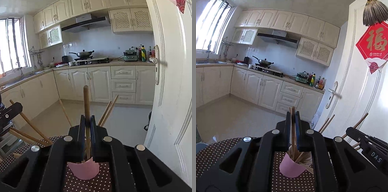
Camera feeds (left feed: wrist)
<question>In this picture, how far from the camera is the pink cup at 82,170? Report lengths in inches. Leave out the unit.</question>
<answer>8</answer>
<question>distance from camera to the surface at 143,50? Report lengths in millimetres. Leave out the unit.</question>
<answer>1472</answer>
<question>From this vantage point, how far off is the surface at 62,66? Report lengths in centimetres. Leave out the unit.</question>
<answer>203</answer>
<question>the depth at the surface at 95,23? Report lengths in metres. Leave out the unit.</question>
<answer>1.49</answer>
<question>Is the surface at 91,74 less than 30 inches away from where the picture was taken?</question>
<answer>no</answer>
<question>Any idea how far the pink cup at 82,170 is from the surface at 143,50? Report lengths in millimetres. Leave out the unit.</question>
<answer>1749</answer>
